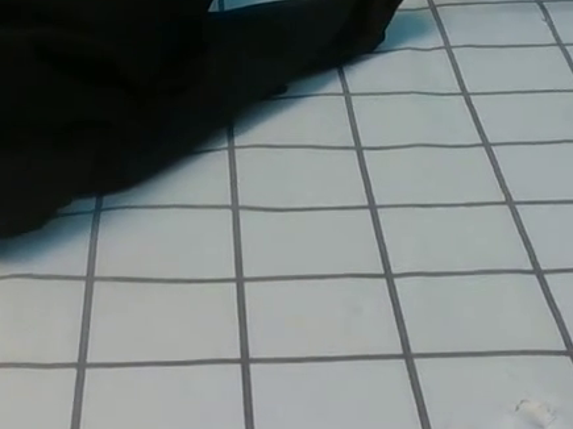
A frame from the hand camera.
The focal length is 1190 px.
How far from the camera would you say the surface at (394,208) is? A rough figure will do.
41 cm.
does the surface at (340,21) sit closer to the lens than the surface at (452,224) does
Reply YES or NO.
NO.
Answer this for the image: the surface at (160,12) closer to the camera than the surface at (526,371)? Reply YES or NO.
NO.
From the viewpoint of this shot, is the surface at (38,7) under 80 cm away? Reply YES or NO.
YES.
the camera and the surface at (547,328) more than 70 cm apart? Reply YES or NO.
NO.
